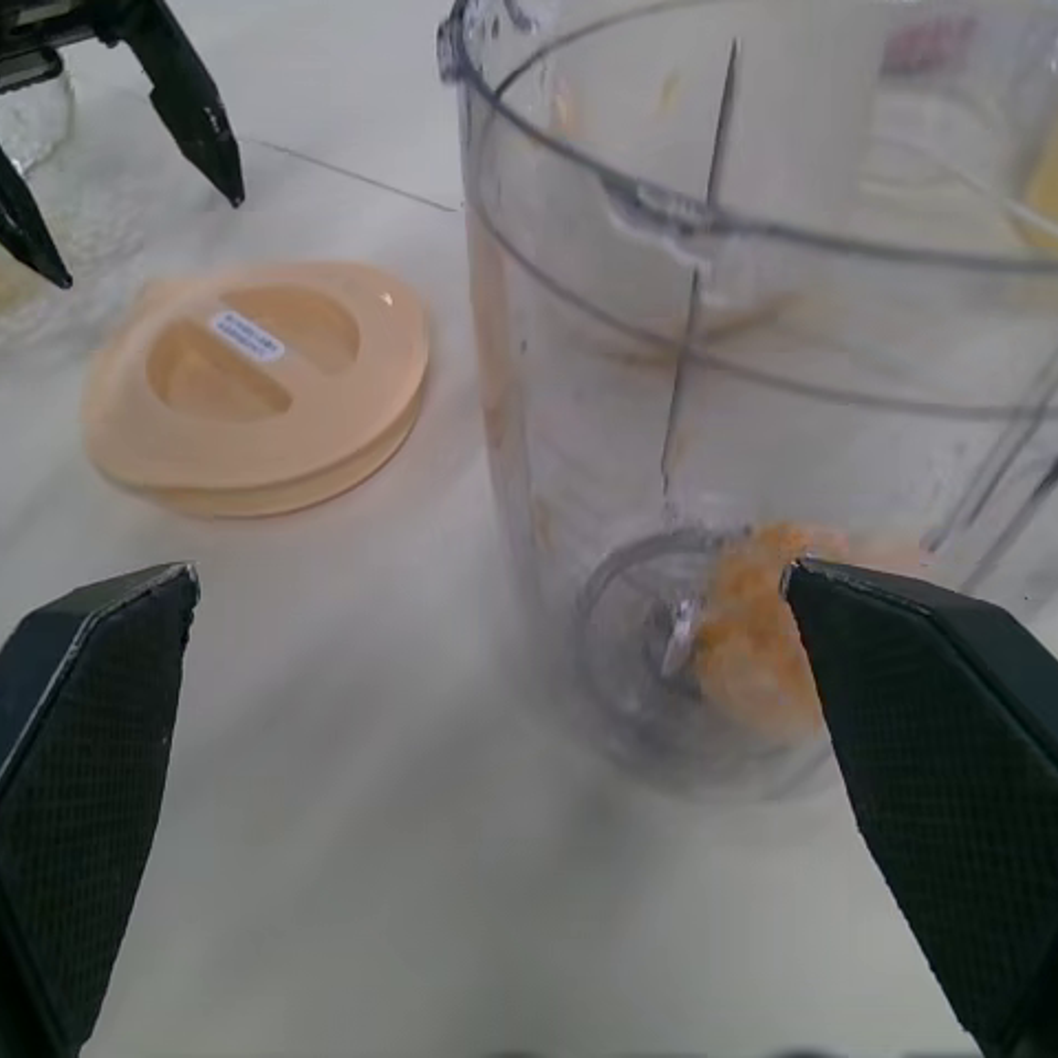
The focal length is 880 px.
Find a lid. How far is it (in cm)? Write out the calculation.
Position in the image: (256, 391)
Opposite edges: (87, 389), (422, 389)
Size in pixels = 422 - 87 = 335 px
Physical size: about 12.7 cm
Distance from the camera = focal length * physical size / size in pixels = 880 * 12.7 / 335 = 33.4 cm
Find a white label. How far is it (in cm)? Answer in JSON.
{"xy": [241, 331], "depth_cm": 33.4}
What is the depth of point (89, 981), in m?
0.07
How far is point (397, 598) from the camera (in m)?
0.28
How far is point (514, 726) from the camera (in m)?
0.24
